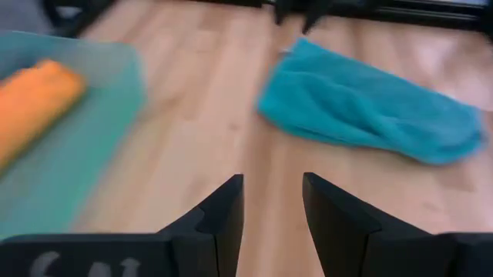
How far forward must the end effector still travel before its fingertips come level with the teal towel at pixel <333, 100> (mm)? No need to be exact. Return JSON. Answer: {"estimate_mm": 212}
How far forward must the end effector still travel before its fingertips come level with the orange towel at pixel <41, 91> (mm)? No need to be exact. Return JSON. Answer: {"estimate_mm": 189}
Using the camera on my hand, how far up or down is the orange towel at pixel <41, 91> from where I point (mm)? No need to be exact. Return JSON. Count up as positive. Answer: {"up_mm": 13}
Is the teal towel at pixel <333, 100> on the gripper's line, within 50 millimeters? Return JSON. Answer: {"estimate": false}
